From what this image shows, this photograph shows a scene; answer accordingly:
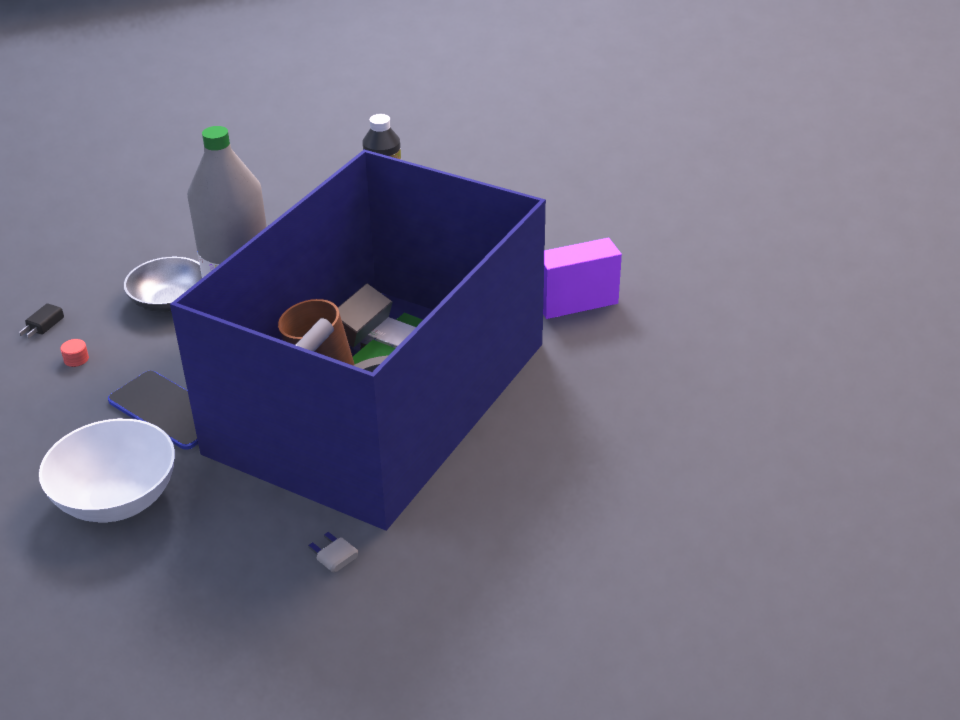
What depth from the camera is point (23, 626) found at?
51.18 inches

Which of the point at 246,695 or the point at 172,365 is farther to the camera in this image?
the point at 172,365

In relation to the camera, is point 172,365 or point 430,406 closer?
point 430,406

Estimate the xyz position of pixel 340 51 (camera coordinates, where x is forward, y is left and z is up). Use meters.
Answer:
(2.357, 0.259, 0.573)

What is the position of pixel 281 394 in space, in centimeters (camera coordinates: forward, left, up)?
(135.4, 21.2, -3.7)

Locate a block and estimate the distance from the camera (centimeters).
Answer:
(363, 313), 159.6 centimeters

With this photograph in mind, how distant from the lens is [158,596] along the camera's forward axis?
1.33m

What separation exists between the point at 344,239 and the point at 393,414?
383 mm

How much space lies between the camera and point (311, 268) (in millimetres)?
1585

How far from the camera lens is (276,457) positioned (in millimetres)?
1425

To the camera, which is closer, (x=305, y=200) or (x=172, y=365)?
(x=305, y=200)

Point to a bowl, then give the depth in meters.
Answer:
(161, 282), 1.766 meters

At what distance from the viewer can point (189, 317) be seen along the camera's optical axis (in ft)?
4.46

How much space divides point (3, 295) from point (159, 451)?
460mm

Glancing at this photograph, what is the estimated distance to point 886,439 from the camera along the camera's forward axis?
1.51m

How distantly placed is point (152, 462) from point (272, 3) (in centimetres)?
135.4

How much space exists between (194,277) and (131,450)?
0.36 metres

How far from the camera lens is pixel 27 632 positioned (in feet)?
4.25

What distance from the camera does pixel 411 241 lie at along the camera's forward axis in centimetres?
166.3
